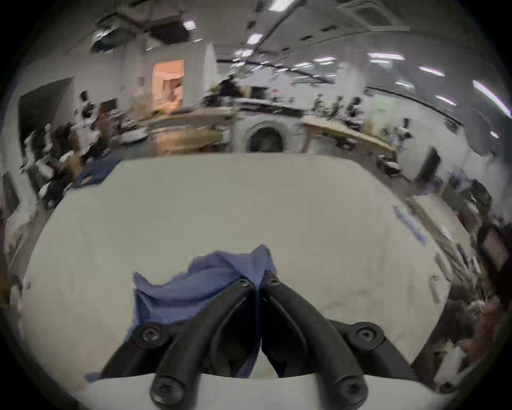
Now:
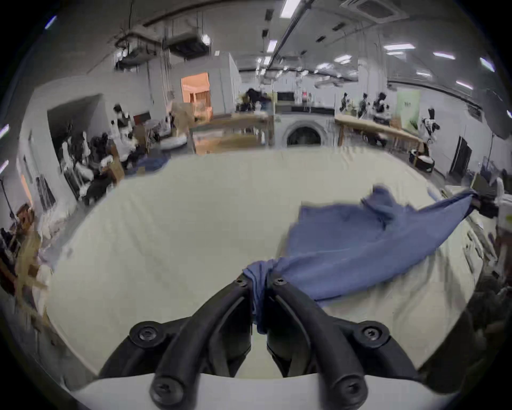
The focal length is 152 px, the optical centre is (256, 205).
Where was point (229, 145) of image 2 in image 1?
[189, 142]
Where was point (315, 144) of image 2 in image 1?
[280, 148]
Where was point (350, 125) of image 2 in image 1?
[320, 128]
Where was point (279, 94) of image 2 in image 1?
[253, 88]
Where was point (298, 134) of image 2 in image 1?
[261, 135]
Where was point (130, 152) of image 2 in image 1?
[91, 144]
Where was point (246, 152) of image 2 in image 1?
[197, 159]
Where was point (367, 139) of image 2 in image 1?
[335, 143]
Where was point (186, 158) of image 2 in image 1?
[133, 165]
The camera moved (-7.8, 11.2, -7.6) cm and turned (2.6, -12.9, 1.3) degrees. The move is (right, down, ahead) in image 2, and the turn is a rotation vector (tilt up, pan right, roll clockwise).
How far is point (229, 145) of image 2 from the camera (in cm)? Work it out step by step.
Same point in image 1: (189, 142)
Lens distortion: too large to triangulate
Depth ≈ 146.8 cm
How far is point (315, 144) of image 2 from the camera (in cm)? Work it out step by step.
Same point in image 1: (280, 148)
Lens distortion: too large to triangulate
Depth ≈ 134.4 cm
